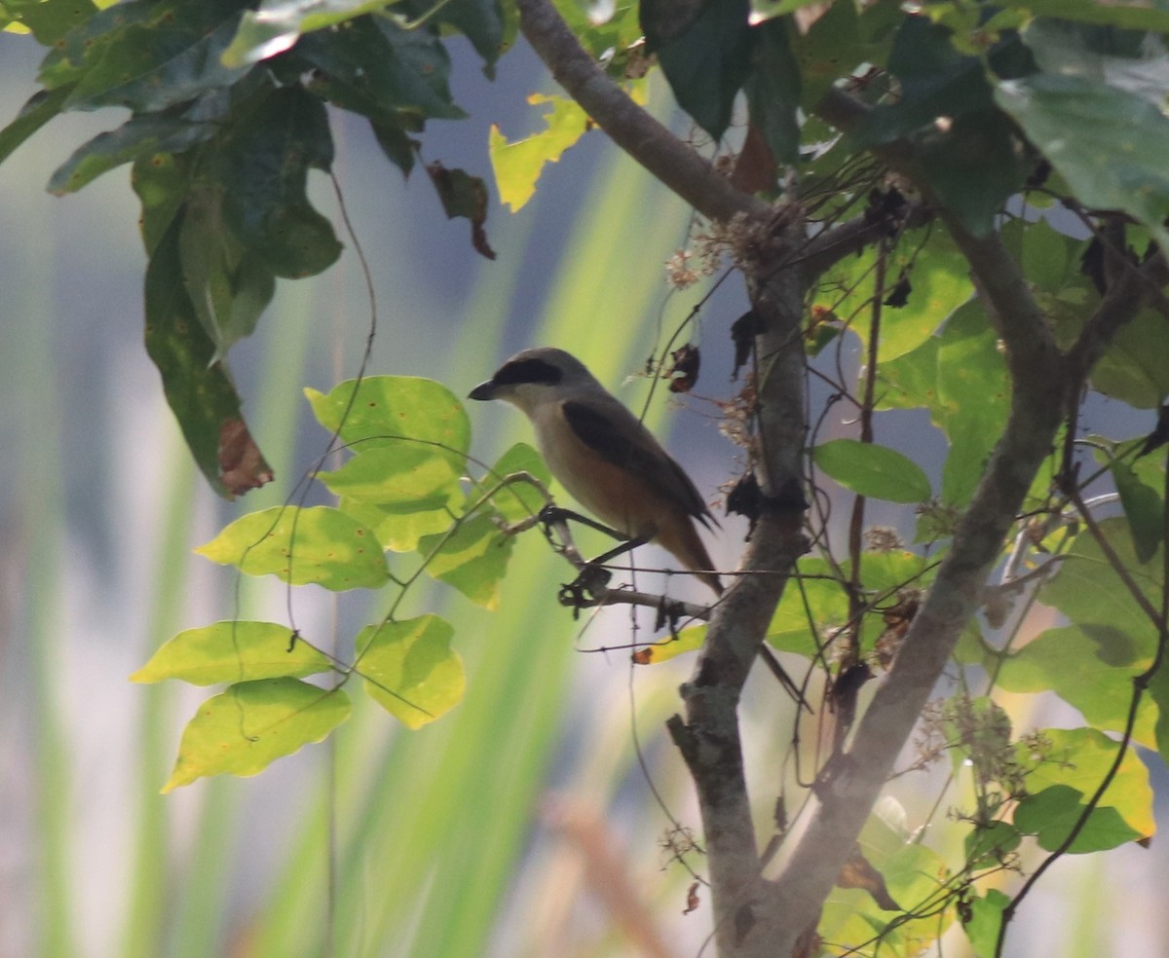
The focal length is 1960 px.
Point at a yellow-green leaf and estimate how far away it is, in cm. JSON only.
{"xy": [233, 654], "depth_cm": 101.2}
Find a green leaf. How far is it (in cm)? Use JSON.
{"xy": [195, 373], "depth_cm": 94.9}
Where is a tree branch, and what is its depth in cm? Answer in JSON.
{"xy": [946, 588], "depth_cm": 95.7}
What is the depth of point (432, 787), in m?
1.379
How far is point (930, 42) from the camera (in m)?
0.790
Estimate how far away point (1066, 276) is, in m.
1.056
